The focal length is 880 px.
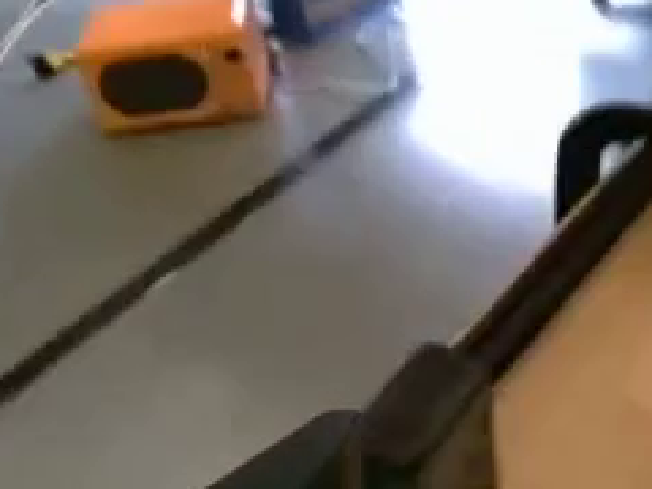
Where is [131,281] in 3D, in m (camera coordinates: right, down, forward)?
(-0.419, 0.085, 2.023)

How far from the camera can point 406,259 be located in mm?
1930

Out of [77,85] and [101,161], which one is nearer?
[101,161]

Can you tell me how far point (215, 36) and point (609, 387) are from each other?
7.204 ft

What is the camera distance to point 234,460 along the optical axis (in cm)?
155.4

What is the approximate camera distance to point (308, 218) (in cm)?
211.8

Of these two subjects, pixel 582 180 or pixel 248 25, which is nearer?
pixel 582 180

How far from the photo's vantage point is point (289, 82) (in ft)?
8.90

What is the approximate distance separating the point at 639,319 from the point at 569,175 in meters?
0.14

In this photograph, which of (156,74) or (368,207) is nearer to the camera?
(368,207)

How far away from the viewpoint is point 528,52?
2.66 meters

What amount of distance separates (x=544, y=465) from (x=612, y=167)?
225mm

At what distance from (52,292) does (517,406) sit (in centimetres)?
178.4

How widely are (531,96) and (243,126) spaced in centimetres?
81.0

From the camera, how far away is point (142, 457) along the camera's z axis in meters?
1.59

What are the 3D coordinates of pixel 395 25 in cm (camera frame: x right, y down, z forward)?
(23.8, -71.7, 294.4)

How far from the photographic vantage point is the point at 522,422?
0.39 m

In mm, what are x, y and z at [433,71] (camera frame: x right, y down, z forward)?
(329, -514, 2651)

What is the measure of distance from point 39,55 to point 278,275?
1535 mm

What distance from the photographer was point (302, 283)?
6.319 ft

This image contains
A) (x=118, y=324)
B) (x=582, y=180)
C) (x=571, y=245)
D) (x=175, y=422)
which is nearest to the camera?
(x=571, y=245)

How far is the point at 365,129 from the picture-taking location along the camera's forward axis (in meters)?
2.43

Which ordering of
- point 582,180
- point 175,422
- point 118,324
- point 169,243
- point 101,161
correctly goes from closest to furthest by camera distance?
point 582,180 → point 175,422 → point 118,324 → point 169,243 → point 101,161
